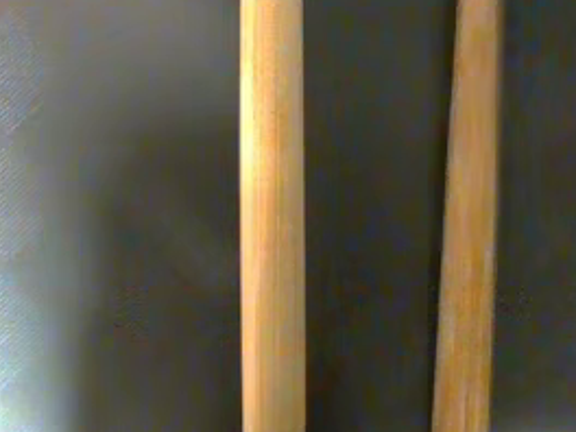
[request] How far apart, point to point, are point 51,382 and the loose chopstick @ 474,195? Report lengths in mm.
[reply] 63 millimetres
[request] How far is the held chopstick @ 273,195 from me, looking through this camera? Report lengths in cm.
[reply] Roughly 8.9 centimetres.
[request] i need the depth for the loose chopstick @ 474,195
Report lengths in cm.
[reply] 9.3 centimetres, roughly.
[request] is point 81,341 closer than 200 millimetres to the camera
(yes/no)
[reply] Yes.
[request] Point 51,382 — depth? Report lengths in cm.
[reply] That's 9.6 centimetres.
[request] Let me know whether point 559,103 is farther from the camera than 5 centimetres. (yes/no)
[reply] Yes.
